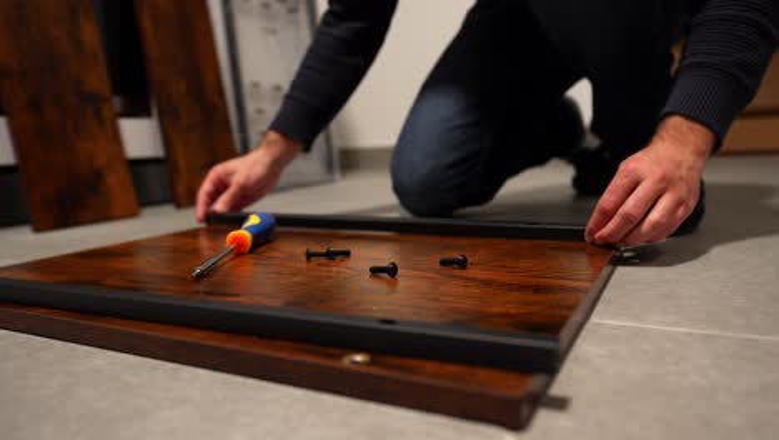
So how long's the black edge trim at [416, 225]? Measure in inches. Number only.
17
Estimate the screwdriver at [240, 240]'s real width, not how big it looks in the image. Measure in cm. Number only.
3
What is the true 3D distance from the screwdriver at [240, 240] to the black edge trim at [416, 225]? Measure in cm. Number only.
21
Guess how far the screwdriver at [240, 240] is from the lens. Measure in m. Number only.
0.86
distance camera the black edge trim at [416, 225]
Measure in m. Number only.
0.94
